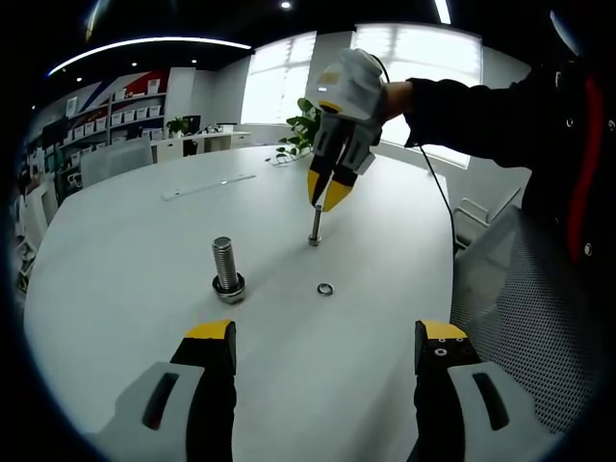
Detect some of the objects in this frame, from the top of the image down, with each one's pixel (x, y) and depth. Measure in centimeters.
1. black computer monitor: [194, 121]; 300.7 cm
2. green potted plant: [304, 127]; 77.6 cm
3. green potted plant: [177, 127]; 245.4 cm
4. metal nut: [236, 295]; 18.8 cm

